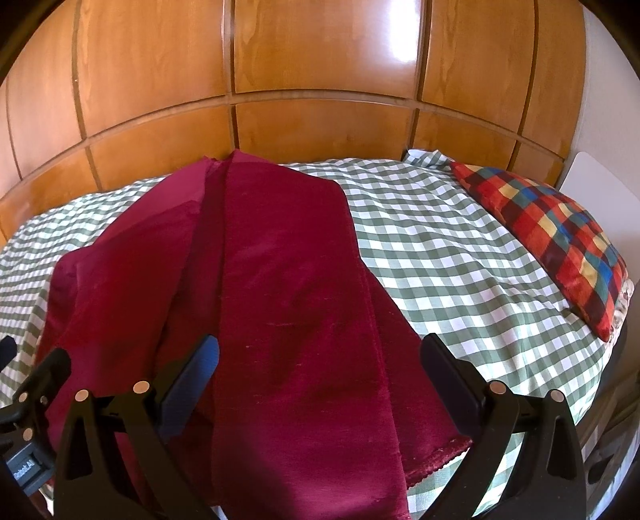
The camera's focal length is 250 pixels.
The surface at (243, 461) has a depth from the camera of 3.9 inches.
The photo places the surface at (445, 429) at a depth of 4.8 inches.
The camera sees the surface at (258, 442) at a depth of 4.3 inches.
Out of the surface at (293, 104) and the surface at (393, 227), the one further from the camera is the surface at (293, 104).
From the lens, the surface at (176, 395) is about 2.6 inches away.
The surface at (445, 429) and the surface at (393, 227) sit about 9.7 inches from each other.
distance from the surface at (243, 461) to the surface at (258, 442) is roughly 0.6 inches
Measured from the camera, the surface at (121, 291) is 7.5 inches away.
